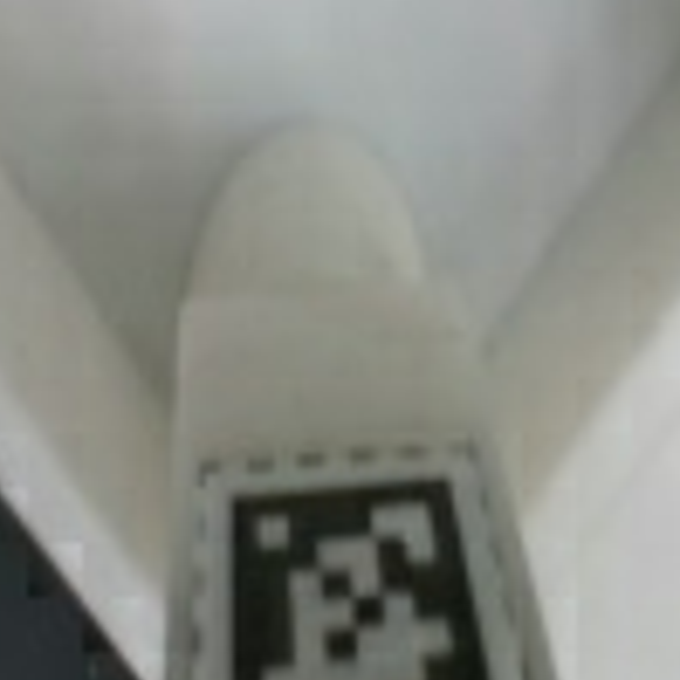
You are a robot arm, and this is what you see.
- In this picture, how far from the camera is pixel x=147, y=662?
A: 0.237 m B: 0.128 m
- B: 0.128 m
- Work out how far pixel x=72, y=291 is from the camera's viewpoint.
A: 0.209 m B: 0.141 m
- B: 0.141 m
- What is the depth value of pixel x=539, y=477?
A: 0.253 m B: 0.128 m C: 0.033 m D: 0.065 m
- B: 0.128 m
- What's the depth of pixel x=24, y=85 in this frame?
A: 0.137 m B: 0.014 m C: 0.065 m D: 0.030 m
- A: 0.137 m
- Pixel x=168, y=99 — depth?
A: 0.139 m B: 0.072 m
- A: 0.139 m
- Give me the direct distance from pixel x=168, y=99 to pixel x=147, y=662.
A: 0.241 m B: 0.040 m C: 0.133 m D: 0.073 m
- B: 0.040 m
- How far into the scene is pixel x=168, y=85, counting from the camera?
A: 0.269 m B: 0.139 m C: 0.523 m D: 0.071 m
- B: 0.139 m
